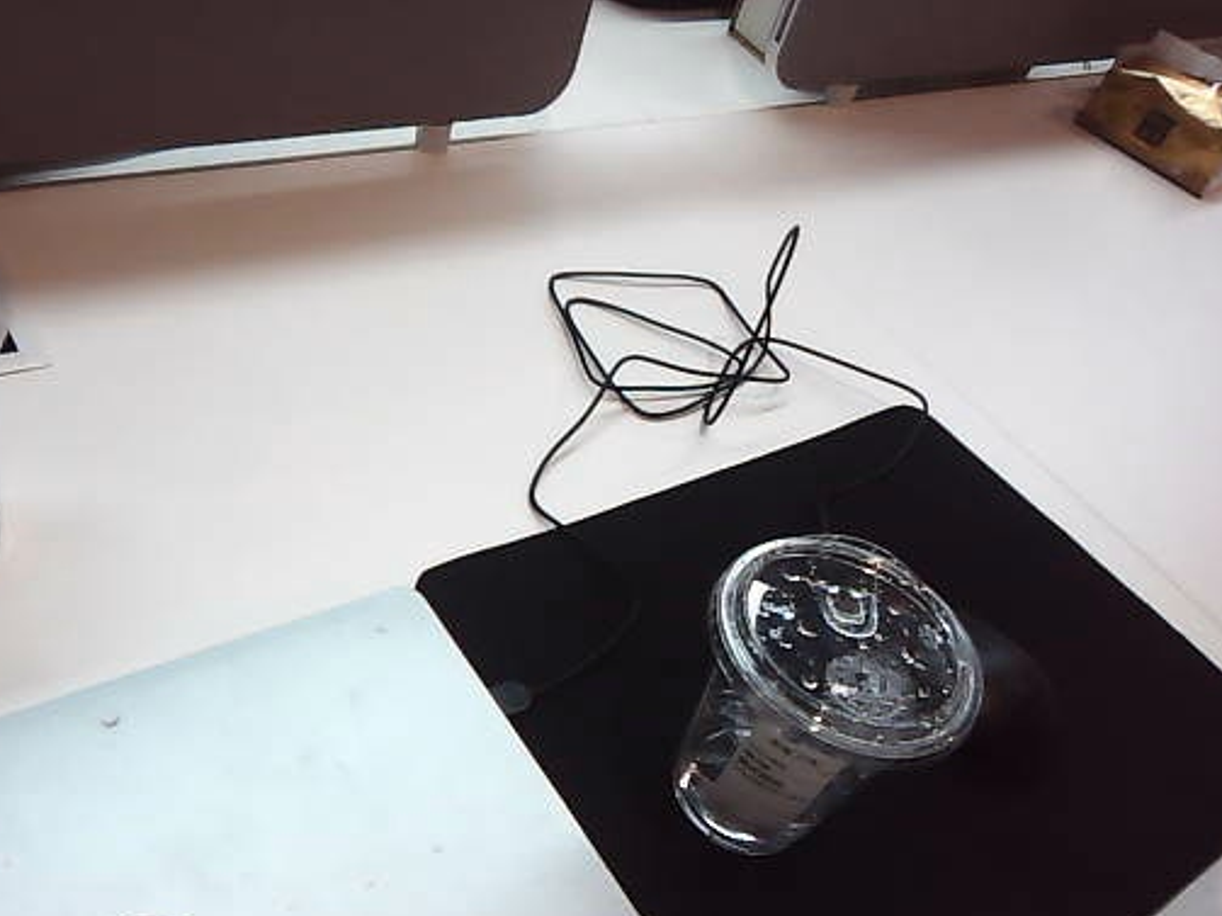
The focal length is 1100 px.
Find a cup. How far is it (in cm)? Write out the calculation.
Location: (846, 679)
Opposite edges: (681, 749), (939, 598)
Apparent size = √((939 - 681)² + (749 - 598)²) = 299 px
Real size ≈ 11.1 cm
Depth = focal length · real size / apparent size = 1100 · 11.1 / 299 = 40.8 cm
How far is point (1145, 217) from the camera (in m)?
0.931
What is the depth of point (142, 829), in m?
0.385
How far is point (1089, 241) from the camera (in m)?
0.879
